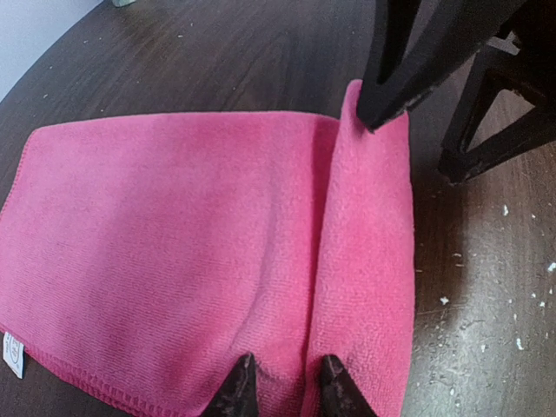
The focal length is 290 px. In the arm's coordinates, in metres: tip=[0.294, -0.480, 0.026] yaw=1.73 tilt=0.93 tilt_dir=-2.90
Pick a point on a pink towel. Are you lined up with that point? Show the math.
Pink towel: at (175, 245)
Going straight down, the gripper lands at: (288, 369)
Error right in the picture: about -0.052 m
Error up in the picture: about 0.050 m
Picture right, in the arm's axes = (cos(yaw), sin(yaw)) = (cos(1.73), sin(1.73)) = (-0.159, 0.987)
Picture up, in the arm's axes = (-sin(yaw), cos(yaw)) = (-0.987, -0.159)
Move = error right * picture right + error up * picture up = -0.052 * (-0.159, 0.987) + 0.050 * (-0.987, -0.159) = (-0.041, -0.059) m
New position = tip + move = (0.294, -0.480) + (-0.041, -0.059) = (0.253, -0.539) m
Distance to move = sqrt((-0.041)^2 + (-0.059)^2) = 0.072 m
Lined up (within 0.02 m)? 0.072 >= 0.02, so no
